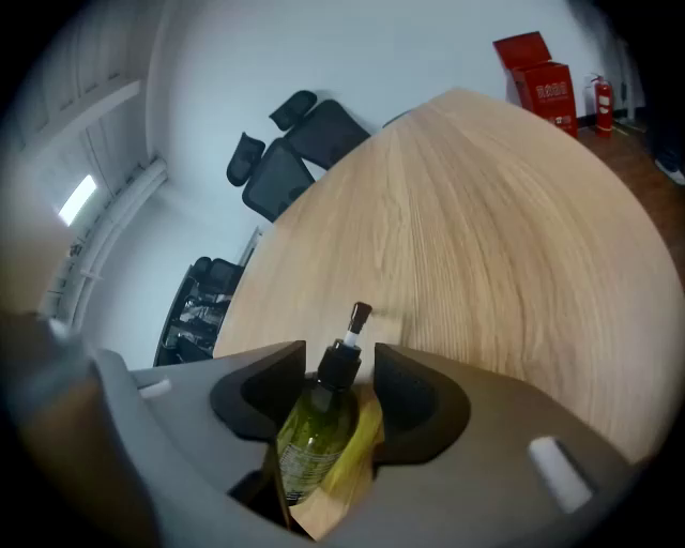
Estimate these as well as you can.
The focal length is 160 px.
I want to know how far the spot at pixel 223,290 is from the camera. about 123.3 centimeters
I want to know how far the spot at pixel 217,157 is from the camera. about 108.9 centimeters
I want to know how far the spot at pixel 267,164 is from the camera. about 72.5 centimeters
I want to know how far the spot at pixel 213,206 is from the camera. about 158.0 centimeters
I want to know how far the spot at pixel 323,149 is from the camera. about 83.5 centimeters
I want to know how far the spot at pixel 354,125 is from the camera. about 79.6 centimeters
